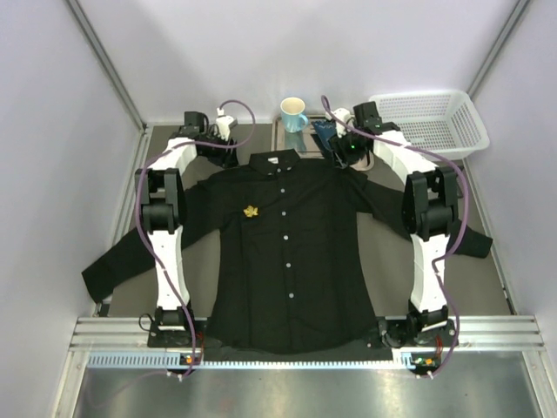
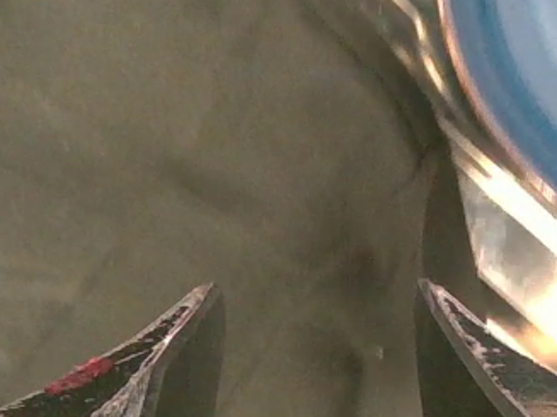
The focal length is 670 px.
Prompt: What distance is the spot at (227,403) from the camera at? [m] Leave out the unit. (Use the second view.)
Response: 0.218

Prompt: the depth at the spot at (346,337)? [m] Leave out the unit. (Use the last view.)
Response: 0.205

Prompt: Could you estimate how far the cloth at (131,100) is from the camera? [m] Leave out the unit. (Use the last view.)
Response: 0.202

